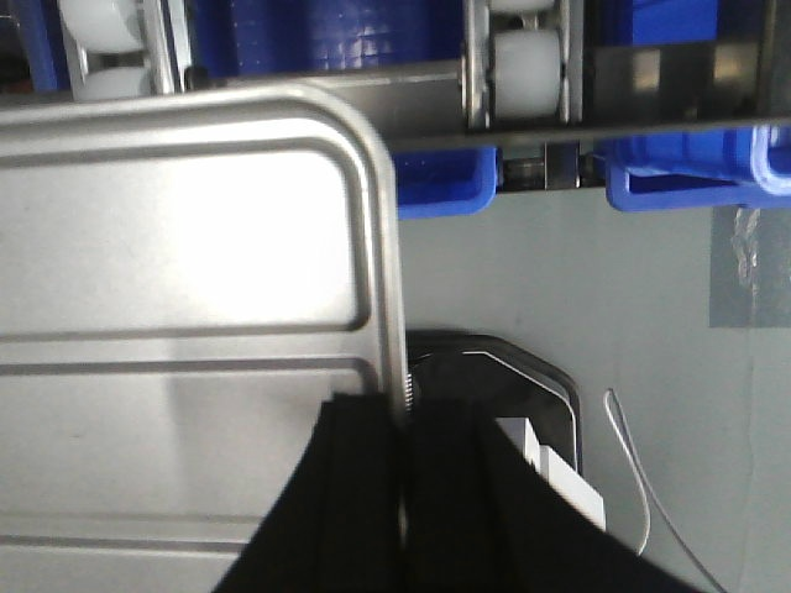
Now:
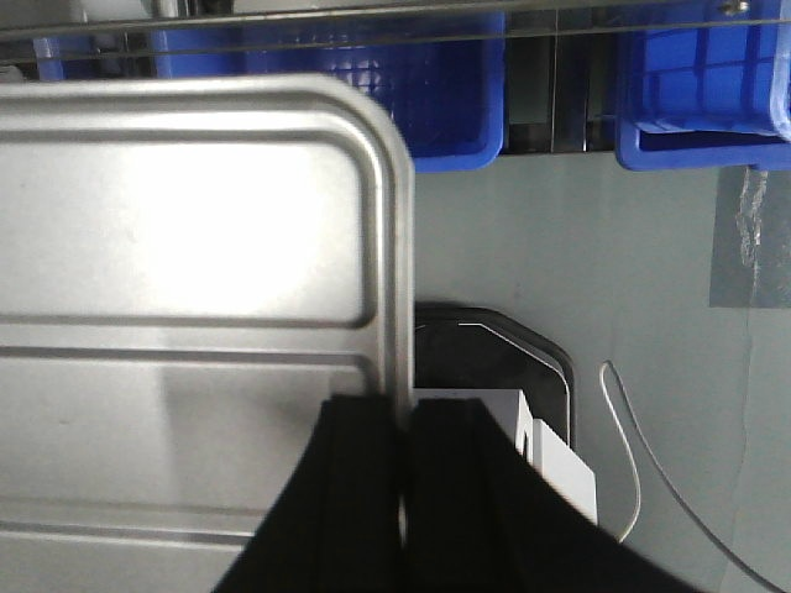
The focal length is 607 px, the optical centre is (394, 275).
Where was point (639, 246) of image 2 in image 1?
[638, 271]
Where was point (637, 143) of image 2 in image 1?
[627, 187]
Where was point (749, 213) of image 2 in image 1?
[745, 235]
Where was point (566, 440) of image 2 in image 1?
[574, 467]
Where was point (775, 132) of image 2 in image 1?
[757, 184]
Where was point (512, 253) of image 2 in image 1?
[512, 282]
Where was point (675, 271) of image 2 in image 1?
[674, 294]
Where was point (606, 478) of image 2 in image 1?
[616, 505]
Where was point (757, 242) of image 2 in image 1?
[753, 264]
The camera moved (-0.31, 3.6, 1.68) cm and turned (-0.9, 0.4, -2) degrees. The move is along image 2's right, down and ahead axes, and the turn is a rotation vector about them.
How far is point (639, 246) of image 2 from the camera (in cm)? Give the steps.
Same point in image 1: (638, 271)
Lens distortion: small
Corrected for the turn = (638, 271) rotated by (0.9, -0.4, 2) degrees = (633, 270)
Parallax in y = 270 - 246 = 24 px
Pixels from centre = 270 - 275 = -5 px
Depth = (focal length · move down - pixels from centre · move ahead) / parallax = (607 · 3.6 - (-5) · 1.68) / 24 = (2185.2 - (-8.4)) / 24 = 2193.6 / 24 = 91.4 cm
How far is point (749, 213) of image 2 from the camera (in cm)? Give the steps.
Same point in image 1: (745, 235)
Lens distortion: small
Corrected for the turn = (745, 235) rotated by (0.9, -0.4, 2) degrees = (741, 238)
Parallax in y = 238 - 213 = 25 px
Pixels from centre = 238 - 275 = -37 px
Depth = (focal length · move down - pixels from centre · move ahead) / parallax = (607 · 3.6 - (-37) · 1.68) / 25 = (2185.2 - (-62.16)) / 25 = 2247.36 / 25 = 89.9 cm
